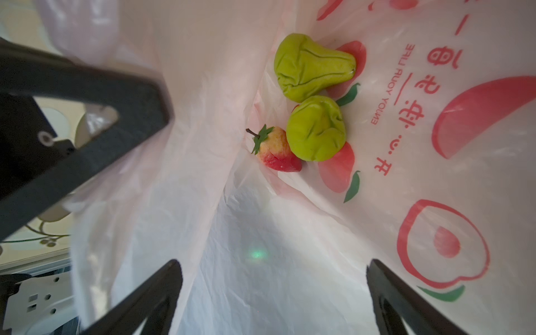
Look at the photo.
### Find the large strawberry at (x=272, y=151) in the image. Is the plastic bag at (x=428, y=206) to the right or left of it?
right

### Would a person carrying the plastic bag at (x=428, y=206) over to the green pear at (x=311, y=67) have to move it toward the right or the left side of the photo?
left

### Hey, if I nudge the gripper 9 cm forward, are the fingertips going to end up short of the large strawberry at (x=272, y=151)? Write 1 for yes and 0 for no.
1

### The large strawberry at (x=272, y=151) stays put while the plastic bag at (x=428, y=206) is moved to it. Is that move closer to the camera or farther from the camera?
farther

